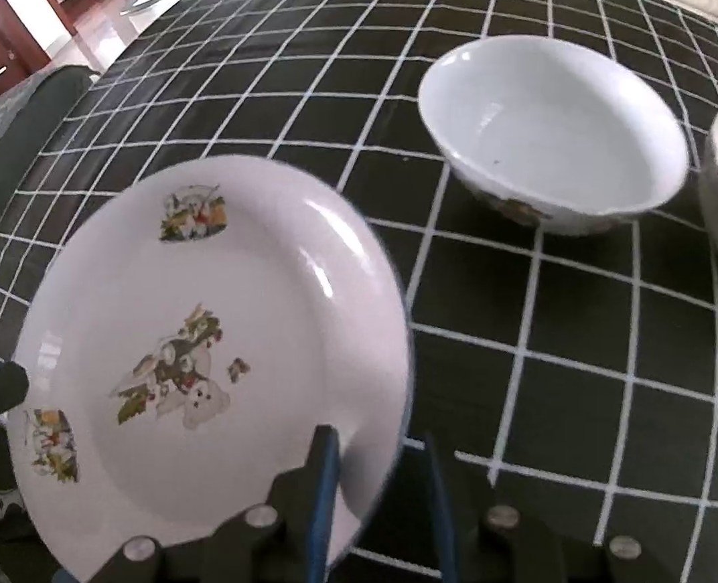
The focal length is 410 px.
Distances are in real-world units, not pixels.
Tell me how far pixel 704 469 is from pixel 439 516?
0.129 m

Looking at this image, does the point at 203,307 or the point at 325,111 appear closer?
the point at 203,307

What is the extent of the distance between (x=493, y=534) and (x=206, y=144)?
0.250 metres

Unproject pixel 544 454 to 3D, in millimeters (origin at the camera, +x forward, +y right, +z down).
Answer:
(129, 67, 58)

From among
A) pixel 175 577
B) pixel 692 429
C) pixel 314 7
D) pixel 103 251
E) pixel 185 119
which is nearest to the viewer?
pixel 175 577

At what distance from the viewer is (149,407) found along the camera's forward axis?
0.139 metres

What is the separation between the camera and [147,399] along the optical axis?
0.458 ft

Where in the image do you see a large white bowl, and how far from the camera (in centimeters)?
(554, 134), 16.5 centimeters

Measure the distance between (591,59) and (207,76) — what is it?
0.868 feet

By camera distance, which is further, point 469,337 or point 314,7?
point 314,7

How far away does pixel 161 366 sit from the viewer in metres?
0.144

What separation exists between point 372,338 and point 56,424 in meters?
0.137

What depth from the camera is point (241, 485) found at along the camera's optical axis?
0.392ft

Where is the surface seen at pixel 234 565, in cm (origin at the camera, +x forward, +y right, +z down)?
(5.8, -2.3, 4.8)

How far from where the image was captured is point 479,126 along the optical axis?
166 mm

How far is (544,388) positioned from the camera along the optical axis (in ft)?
0.457

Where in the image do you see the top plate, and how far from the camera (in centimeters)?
[219, 348], 14.2 centimeters

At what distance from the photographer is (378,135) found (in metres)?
0.209

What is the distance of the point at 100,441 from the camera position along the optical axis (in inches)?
5.18
